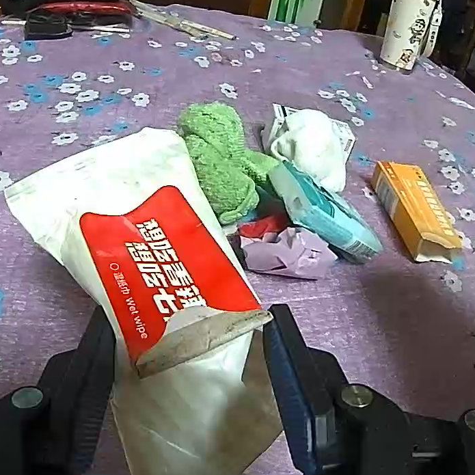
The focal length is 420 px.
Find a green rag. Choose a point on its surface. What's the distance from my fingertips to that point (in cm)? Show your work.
Where the fingertips would meet: at (190, 318), depth ≈ 13.1 cm
Green rag: at (230, 170), depth ≈ 25.7 cm
Ahead = object depth - fingertip depth = 25.7 - 13.1 = 12.6 cm
Right of the fingertips ≈ 2.4 cm
Down from the fingertips ≈ -5.8 cm
Distance = sqrt(ahead^2 + right^2 + down^2) = sqrt(12.6^2 + 2.4^2 + (-5.8)^2) = 14.1 cm
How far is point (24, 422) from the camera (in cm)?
6.8
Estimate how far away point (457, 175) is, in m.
0.40
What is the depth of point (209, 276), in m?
0.12
